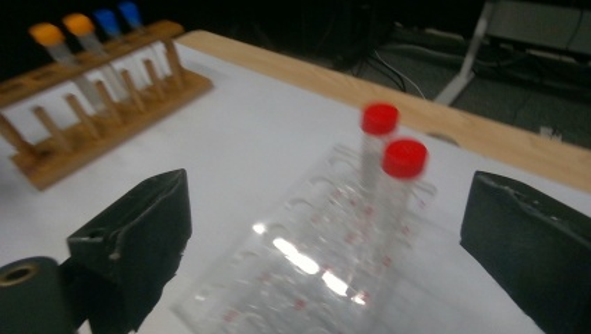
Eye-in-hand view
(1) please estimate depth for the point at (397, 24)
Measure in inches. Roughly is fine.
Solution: 81
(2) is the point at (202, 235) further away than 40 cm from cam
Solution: No.
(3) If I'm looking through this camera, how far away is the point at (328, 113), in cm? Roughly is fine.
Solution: 38
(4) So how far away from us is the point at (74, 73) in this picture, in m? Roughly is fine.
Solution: 0.32
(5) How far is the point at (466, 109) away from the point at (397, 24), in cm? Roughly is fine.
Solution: 97
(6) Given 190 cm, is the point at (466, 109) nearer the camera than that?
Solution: Yes.
